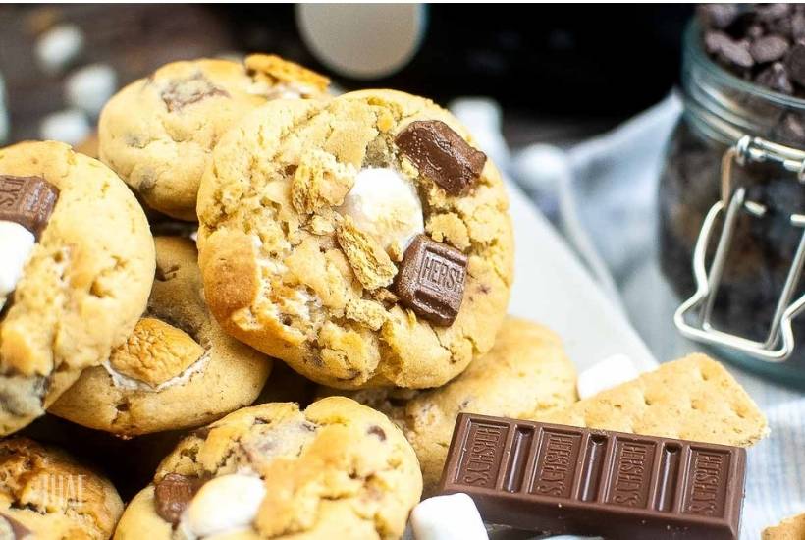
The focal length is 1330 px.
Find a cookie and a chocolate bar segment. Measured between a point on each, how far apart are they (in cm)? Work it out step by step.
Cookie: pixel (357, 241), depth ≈ 30.4 cm
Chocolate bar segment: pixel (442, 155), depth ≈ 31.2 cm
Offset across the image ≈ 2.8 cm
Depth offset = 31.2 - 30.4 = 0.8 cm
Total distance = √(offset across the image² + depth offset²) = √(2.8² + 0.8²) = 2.9 cm
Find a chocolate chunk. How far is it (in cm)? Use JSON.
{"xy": [432, 280], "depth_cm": 30.9}
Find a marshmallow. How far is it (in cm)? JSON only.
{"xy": [385, 207], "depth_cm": 30.7}
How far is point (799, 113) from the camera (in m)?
0.346
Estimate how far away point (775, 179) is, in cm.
35.4
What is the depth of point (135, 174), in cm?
31.9
